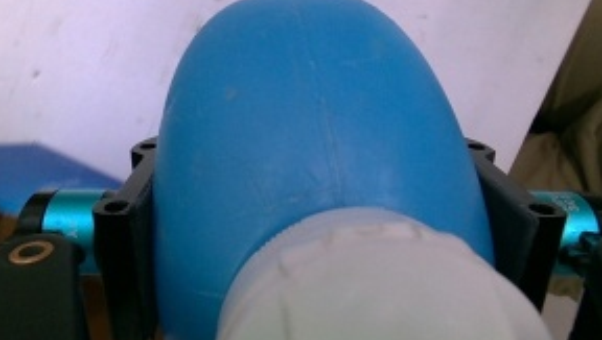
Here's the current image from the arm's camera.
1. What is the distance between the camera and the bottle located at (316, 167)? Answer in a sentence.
The bottle located at (316, 167) sits 7.7 cm from the camera.
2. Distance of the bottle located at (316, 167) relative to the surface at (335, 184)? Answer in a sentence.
The distance from the surface at (335, 184) to the bottle located at (316, 167) is 0.4 cm.
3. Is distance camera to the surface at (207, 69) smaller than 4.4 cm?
no
